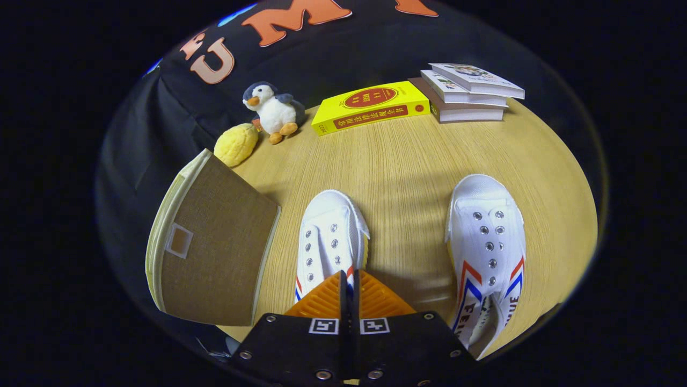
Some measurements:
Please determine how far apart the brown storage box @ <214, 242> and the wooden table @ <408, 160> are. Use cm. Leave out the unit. 30.9
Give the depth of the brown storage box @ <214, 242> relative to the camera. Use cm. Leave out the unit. 16.8
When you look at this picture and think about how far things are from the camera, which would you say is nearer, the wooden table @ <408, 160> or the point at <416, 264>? point at <416, 264>
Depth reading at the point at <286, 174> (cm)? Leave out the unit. 35.3
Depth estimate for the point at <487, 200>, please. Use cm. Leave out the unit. 14.6
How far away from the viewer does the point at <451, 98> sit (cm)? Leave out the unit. 24.7
